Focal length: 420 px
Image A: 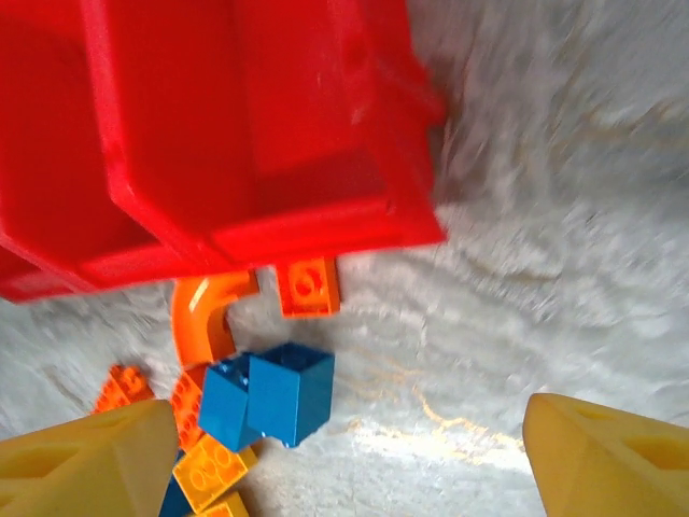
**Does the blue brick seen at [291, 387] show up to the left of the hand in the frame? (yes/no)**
yes

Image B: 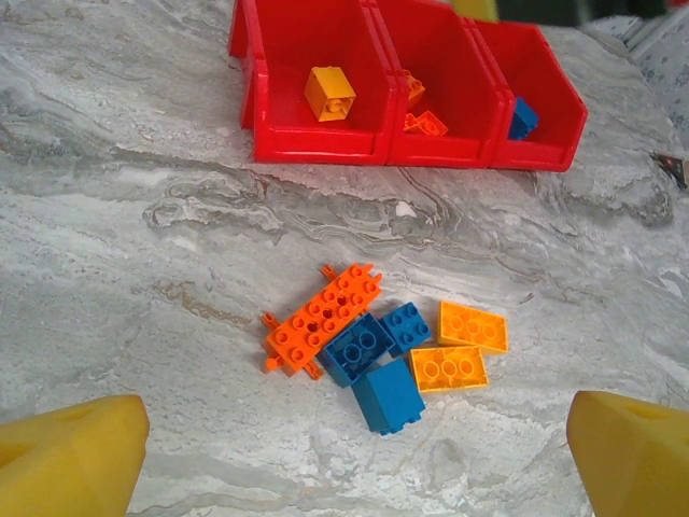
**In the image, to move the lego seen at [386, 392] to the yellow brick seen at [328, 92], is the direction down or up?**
up

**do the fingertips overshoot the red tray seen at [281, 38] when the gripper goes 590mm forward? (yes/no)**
yes

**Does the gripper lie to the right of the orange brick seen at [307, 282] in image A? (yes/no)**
yes

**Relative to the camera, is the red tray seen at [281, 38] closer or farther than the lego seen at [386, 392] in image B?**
farther

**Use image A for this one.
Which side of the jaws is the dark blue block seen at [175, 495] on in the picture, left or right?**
left

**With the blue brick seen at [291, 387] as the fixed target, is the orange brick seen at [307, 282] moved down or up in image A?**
down

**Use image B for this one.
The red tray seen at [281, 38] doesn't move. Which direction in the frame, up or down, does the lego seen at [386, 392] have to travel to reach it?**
up

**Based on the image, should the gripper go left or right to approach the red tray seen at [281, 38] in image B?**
left

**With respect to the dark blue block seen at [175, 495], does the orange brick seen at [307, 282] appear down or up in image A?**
up

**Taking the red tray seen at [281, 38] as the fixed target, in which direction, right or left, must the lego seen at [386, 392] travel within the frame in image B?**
left

